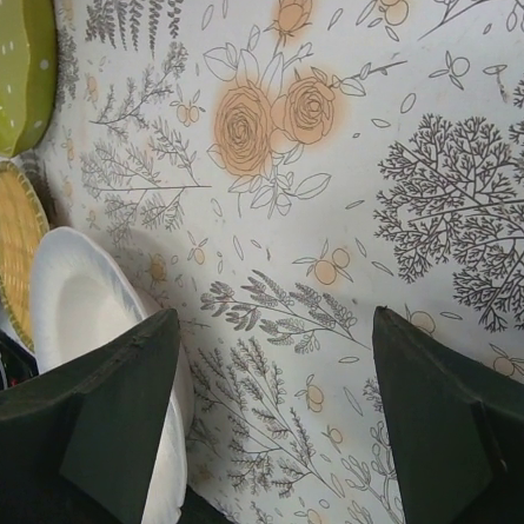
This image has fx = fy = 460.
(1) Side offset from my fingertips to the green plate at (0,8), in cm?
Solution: Left by 23 cm
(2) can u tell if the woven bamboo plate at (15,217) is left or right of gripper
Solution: Left
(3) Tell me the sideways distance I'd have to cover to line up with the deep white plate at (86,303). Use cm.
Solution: Left by 14 cm
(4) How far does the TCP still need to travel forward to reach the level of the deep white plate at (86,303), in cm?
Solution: 11 cm
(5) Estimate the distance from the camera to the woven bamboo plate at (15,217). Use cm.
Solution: 44 cm
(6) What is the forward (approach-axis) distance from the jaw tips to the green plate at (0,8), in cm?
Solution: 32 cm
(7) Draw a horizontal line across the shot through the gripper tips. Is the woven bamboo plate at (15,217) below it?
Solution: No
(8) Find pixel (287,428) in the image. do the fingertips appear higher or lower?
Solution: Higher
